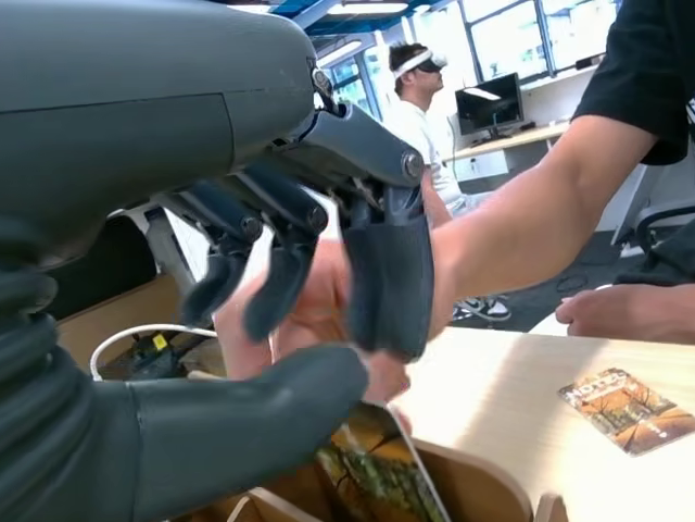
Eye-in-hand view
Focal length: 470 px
The estimated depth of the surface at (664, 64) from the camera is 38.0 centimeters.
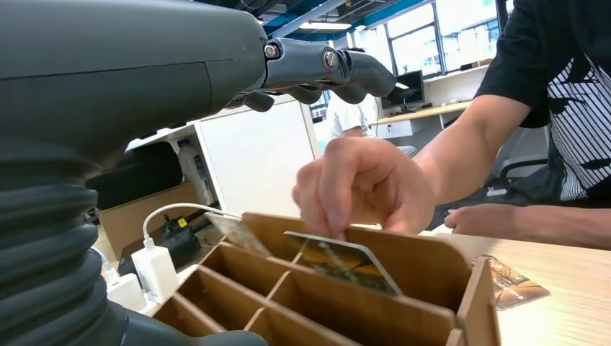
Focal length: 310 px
The estimated depth of the surface at (286, 199) from the camera is 47.4 centimeters.
